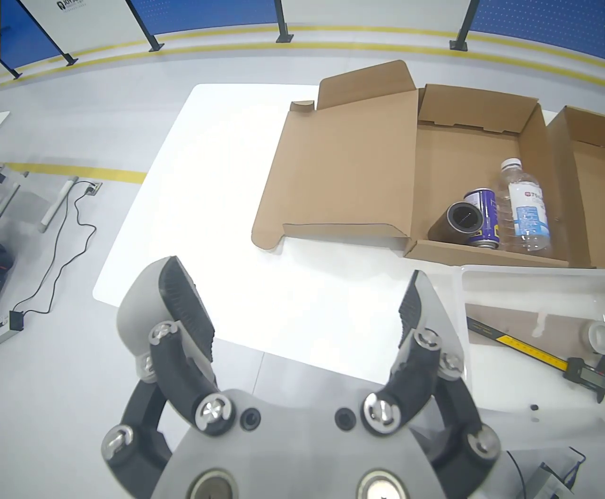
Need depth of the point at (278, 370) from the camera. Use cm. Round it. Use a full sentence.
The depth of the point at (278, 370) is 102 cm.
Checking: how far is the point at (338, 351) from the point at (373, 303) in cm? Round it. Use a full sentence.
Taking depth into account, the point at (338, 351) and the point at (373, 303) are 9 cm apart.
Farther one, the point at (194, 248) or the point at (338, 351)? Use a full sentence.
Of the pair the point at (194, 248) and the point at (338, 351), the one farther out is the point at (194, 248).
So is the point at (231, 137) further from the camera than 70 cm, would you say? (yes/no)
No
